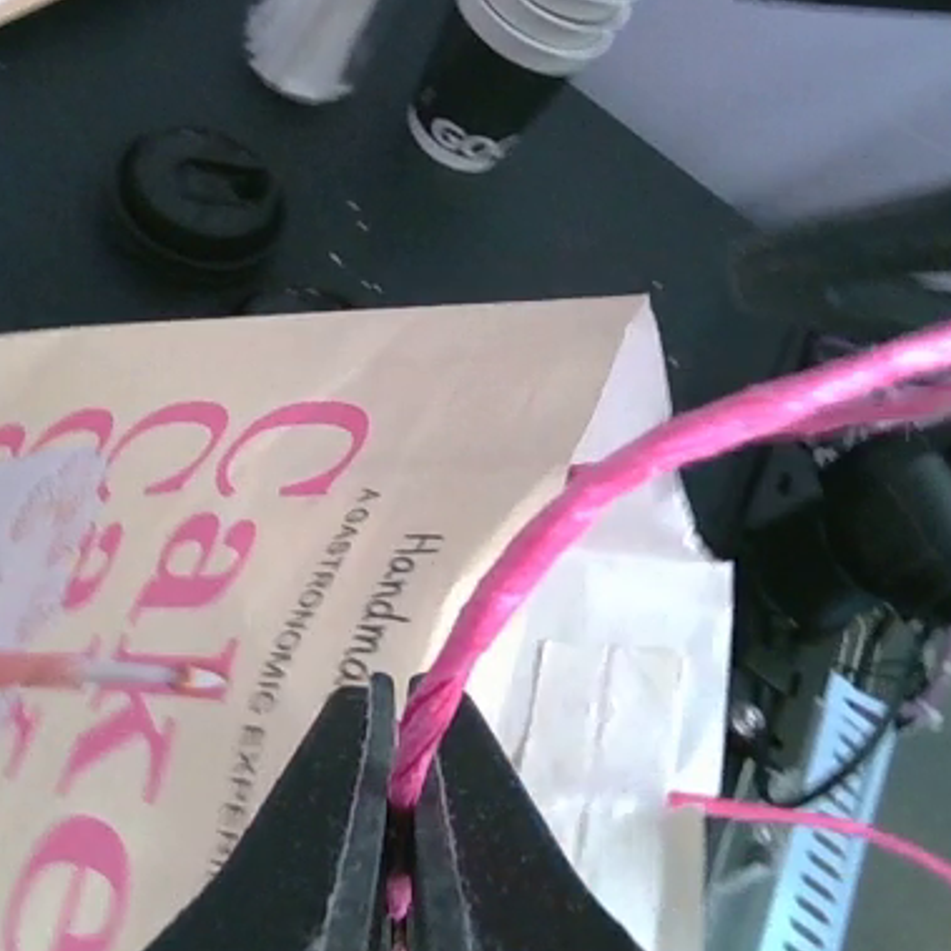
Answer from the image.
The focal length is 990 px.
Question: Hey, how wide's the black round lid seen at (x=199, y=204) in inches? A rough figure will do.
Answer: 3

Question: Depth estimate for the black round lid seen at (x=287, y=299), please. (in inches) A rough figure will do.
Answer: 19

